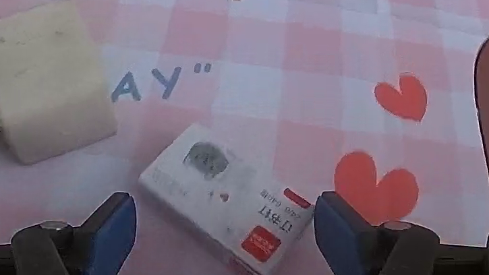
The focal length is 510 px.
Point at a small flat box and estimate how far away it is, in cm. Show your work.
Pixel: (228, 201)
Edge pixels: (165, 148), (290, 249)
Apparent size = √((290 − 165)² + (249 − 148)²) = 161 px
Real size ≈ 5.5 cm
Distance = focal length × real size / apparent size = 510 × 5.5 / 161 = 17.4 cm
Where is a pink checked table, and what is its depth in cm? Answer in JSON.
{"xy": [306, 13], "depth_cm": 23.9}
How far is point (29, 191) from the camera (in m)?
0.179
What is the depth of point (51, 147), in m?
0.182
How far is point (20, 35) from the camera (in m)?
0.183
